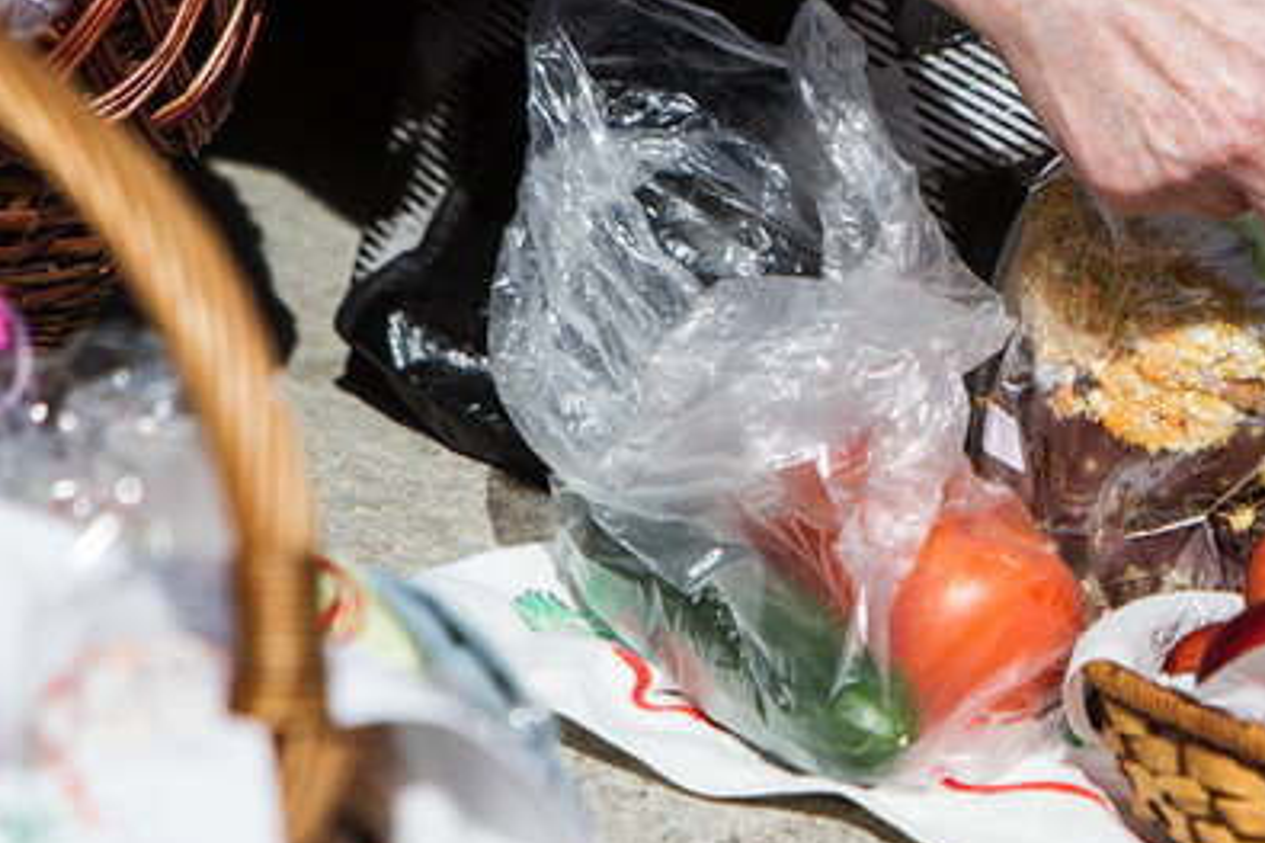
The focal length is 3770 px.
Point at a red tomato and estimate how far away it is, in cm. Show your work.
Position in the image: (984, 617)
Edges: (962, 716), (1010, 501)
Size in pixels = sqrt((1010 - 962)^2 + (716 - 501)^2) = 220 px
Physical size: about 5.9 cm
Distance from the camera = focal length * physical size / size in pixels = 3770 * 5.9 / 220 = 101.1 cm
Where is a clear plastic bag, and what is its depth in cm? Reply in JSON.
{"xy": [767, 389], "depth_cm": 104.1}
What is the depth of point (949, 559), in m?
1.022
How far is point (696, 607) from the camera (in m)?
1.036
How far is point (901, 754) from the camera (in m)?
1.013
